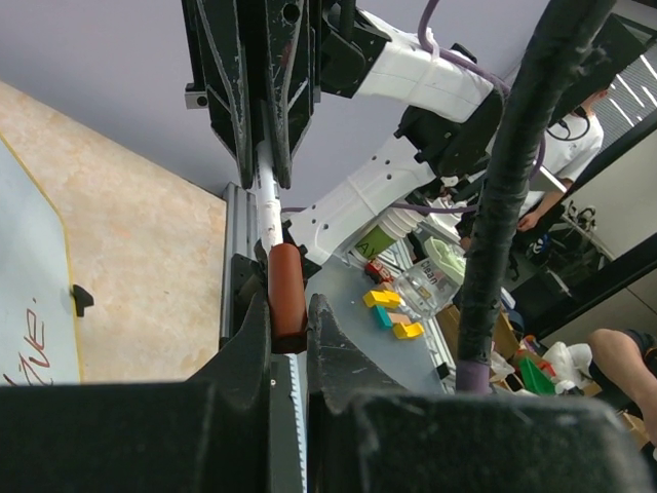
How much distance separates the camera from the spot at (529,314)?
Around 433.4 cm.

Give me the range from the camera to the spot at (246,226).
Around 83.9 cm.

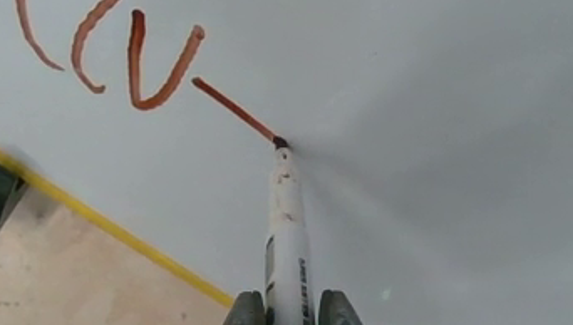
How much distance separates the camera from the spot at (283,163)?
Around 18.2 cm.

Give me the range from the camera to the spot at (200,34).
Around 17.7 cm.

